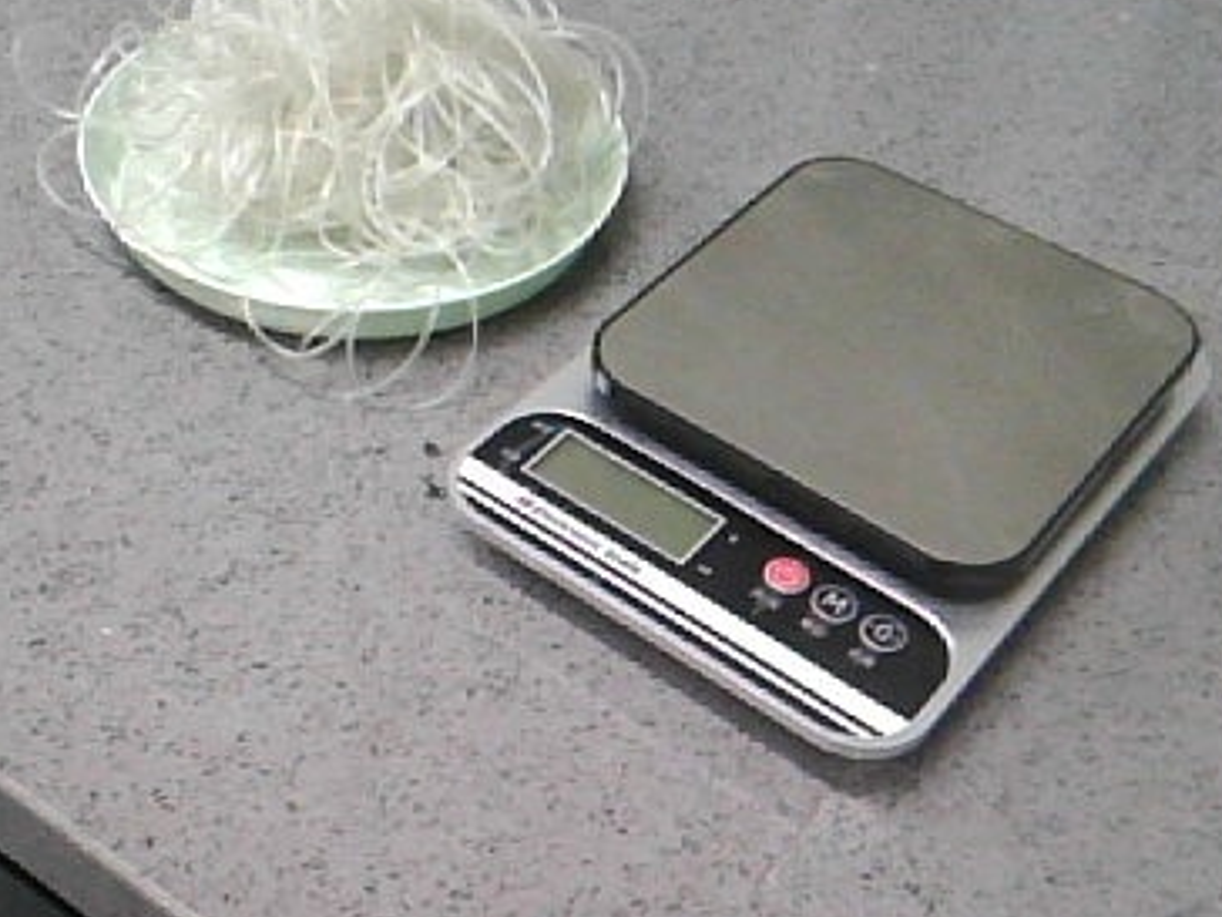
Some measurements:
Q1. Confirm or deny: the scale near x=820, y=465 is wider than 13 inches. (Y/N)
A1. N.

